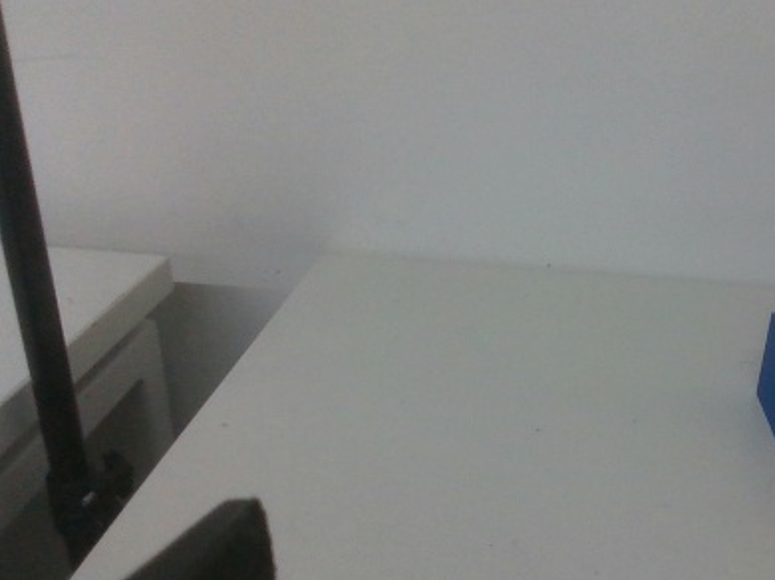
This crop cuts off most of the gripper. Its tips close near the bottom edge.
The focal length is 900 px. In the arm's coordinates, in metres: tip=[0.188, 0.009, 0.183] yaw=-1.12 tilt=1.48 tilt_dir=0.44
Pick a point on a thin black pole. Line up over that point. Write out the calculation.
Thin black pole: at (24, 265)
Spot straight below the gripper: below the picture
Offset right in the picture ≈ -0.241 m
Offset up in the picture ≈ 0.315 m
Picture right, in the arm's axes = (cos(yaw), sin(yaw)) = (cos(-1.12), sin(-1.12)) = (0.436, -0.900)
Picture up, in the arm's axes = (-sin(yaw), cos(yaw)) = (0.900, 0.436)
Move = offset right * picture right + offset up * picture up = -0.241 * (0.436, -0.900) + 0.315 * (0.900, 0.436) = (0.178, 0.354) m
Target = tip + move = (0.188, 0.009) + (0.178, 0.354) = (0.366, 0.363) m
Distance to move = sqrt(0.178^2 + 0.354^2) = 0.396 m
Lined up already (within 0.02 m)? 0.396 >= 0.02, so no
